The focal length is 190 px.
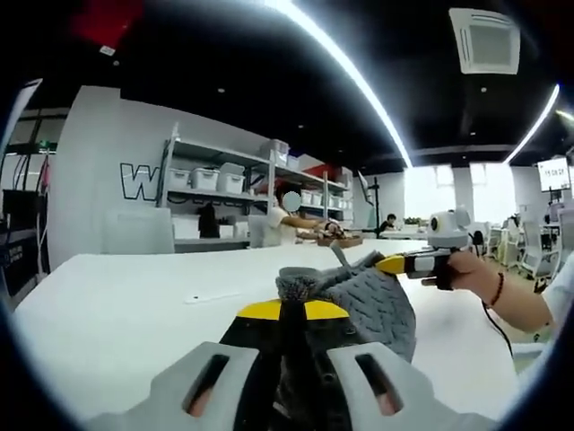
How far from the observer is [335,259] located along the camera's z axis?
883 mm

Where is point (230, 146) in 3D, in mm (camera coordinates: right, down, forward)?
(-1024, -1170, 2997)

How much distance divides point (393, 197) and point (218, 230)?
4.710 m

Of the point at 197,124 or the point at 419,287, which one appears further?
the point at 197,124

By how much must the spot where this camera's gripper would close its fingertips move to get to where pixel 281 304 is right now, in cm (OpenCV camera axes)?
(-0.3, 0.3, -2.0)

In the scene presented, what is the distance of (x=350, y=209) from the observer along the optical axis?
4.770 m

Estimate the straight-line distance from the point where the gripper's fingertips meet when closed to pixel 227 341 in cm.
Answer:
6.6

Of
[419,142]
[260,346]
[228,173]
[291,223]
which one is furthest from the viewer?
[419,142]

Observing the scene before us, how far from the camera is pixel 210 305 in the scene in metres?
0.342

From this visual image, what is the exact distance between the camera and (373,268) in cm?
27.2

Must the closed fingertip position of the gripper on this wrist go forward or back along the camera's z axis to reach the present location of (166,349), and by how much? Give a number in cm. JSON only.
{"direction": "forward", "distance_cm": 4.5}

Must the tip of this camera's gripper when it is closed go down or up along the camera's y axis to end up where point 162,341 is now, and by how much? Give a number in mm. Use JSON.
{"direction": "down", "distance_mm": 137}

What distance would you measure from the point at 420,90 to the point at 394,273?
10.628 ft

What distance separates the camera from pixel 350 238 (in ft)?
4.607

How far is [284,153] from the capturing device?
315.3 centimetres

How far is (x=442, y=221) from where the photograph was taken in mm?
245

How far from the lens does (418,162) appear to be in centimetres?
446.1

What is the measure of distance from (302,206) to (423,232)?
228.5 centimetres

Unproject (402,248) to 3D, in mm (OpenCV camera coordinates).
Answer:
(761, 226, 1117)

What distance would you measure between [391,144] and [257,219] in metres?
3.943

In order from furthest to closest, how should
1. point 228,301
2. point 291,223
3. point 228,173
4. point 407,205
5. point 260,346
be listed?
point 407,205 > point 228,173 > point 291,223 > point 228,301 > point 260,346

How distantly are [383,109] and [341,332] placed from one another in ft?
10.001

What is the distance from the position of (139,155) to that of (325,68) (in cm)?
280.0

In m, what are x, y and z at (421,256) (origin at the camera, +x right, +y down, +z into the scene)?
(0.201, 0.063, 0.236)

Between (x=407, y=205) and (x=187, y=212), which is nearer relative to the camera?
(x=187, y=212)

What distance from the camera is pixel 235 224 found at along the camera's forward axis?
108.83 inches

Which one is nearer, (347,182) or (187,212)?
(187,212)
